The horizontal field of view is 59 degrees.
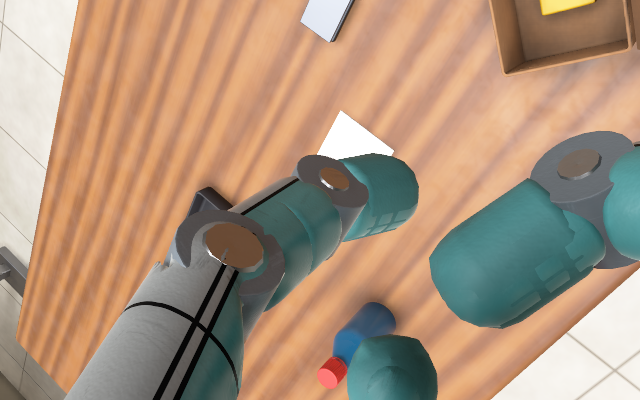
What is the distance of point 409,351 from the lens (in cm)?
10.9

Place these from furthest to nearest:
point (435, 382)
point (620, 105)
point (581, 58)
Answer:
1. point (620, 105)
2. point (581, 58)
3. point (435, 382)

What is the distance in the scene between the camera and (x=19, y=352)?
10.829 feet

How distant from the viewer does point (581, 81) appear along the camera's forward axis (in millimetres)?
586

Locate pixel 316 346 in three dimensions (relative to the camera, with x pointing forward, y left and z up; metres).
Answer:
(0.915, 0.006, -0.238)

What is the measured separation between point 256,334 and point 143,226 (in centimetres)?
29.1

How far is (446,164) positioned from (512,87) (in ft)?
0.398

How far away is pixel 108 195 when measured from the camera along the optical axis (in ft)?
3.498

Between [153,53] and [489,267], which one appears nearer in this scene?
[489,267]

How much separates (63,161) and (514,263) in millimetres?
1152

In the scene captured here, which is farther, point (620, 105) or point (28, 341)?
point (28, 341)

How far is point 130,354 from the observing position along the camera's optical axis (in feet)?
0.216

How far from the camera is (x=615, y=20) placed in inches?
21.65

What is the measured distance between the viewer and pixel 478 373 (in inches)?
30.39

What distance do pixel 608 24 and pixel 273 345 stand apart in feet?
2.278

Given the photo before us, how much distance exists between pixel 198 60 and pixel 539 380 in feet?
4.354

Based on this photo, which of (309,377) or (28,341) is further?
(28,341)

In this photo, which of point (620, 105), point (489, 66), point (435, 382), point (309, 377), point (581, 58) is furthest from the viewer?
point (309, 377)

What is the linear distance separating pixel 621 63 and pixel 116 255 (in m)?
0.930

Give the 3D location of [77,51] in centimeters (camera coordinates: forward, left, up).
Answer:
(97.5, 41.9, 25.7)

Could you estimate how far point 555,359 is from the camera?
1.560 metres

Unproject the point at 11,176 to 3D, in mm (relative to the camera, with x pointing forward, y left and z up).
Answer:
(2699, 1477, 113)

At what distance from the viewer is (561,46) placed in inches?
22.91
